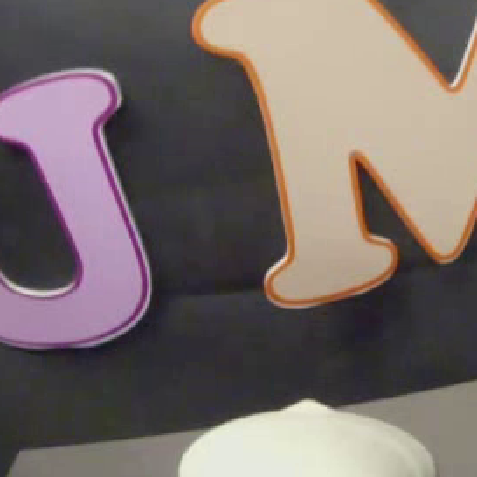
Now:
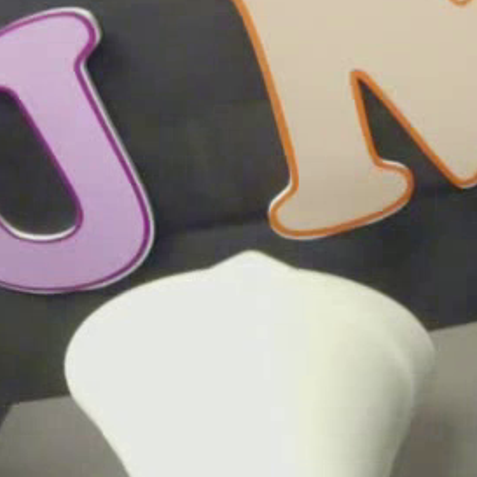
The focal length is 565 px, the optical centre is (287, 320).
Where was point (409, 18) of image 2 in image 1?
[405, 103]
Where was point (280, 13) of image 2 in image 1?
[291, 93]
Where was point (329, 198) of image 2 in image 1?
[321, 269]
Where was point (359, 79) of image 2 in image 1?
[356, 160]
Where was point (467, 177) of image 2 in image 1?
[446, 253]
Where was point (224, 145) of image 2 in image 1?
[226, 213]
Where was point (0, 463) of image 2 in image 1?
out of view
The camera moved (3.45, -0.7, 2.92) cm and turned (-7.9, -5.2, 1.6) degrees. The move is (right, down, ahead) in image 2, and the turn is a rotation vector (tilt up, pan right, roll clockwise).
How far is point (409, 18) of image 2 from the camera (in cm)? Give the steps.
In image 1: (405, 103)
Lens distortion: too large to triangulate
Depth by eye ~ 32.2 cm
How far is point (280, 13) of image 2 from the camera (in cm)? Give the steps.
In image 1: (291, 93)
Lens distortion: too large to triangulate
Depth by eye ~ 32.7 cm
